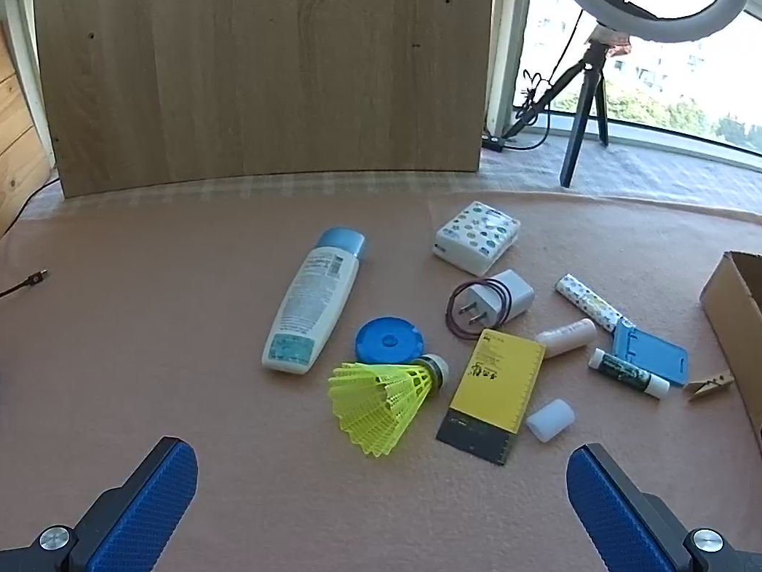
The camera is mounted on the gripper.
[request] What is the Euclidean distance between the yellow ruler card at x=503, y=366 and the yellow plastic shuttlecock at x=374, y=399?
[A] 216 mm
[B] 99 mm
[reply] B
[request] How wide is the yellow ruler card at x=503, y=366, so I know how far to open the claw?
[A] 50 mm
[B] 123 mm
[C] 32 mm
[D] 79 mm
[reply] A
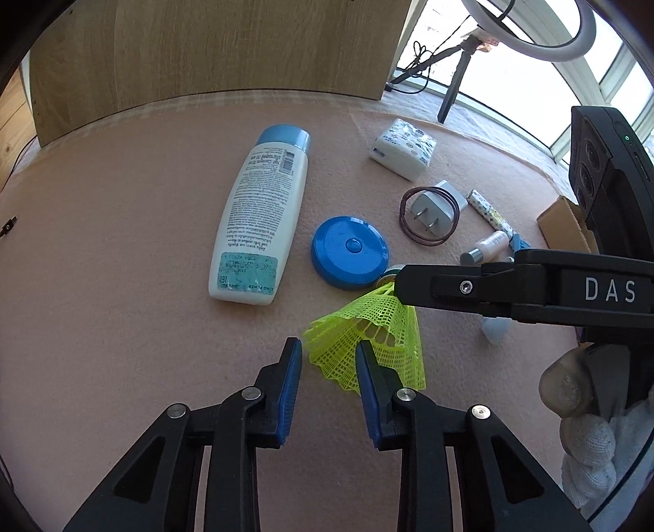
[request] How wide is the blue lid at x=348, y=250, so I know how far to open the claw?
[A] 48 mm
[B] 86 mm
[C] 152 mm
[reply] A
